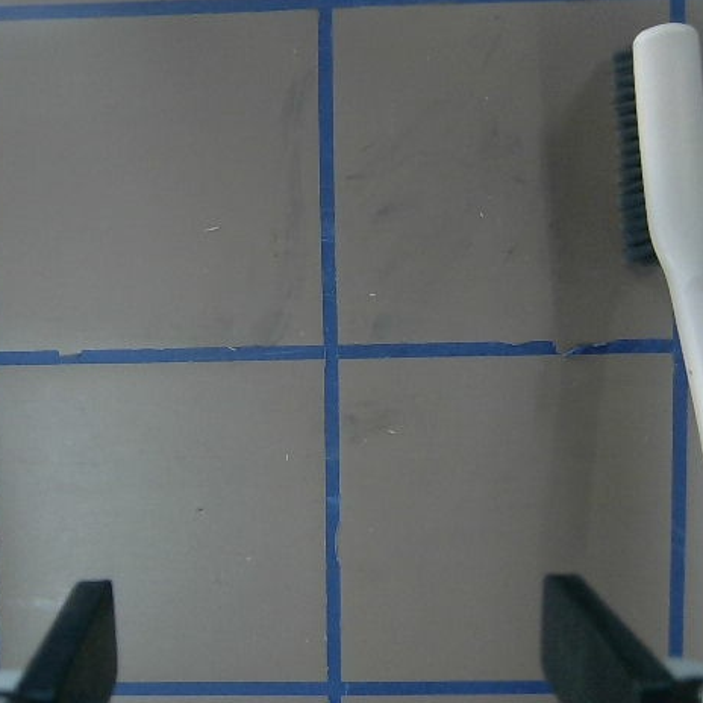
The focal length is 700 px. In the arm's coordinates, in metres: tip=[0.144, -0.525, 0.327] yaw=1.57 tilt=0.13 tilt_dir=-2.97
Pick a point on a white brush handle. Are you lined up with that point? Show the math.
White brush handle: pixel (671, 118)
Where the gripper would land: (305, 435)
Offset right in the picture ~ 0.220 m
Offset up in the picture ~ 0.191 m
Picture right, in the arm's axes = (cos(yaw), sin(yaw)) = (cos(1.57), sin(1.57)) = (0.001, 1.000)
Picture up, in the arm's axes = (-sin(yaw), cos(yaw)) = (-1.000, 0.001)
Move = offset right * picture right + offset up * picture up = 0.220 * (0.001, 1.000) + 0.191 * (-1.000, 0.001) = (-0.191, 0.220) m
Target = tip + move = (0.144, -0.525) + (-0.191, 0.220) = (-0.047, -0.305) m
Length of the move = sqrt((-0.191)**2 + 0.220**2) = 0.291 m
Lined up (within 0.02 m)? 0.291 >= 0.02, so no
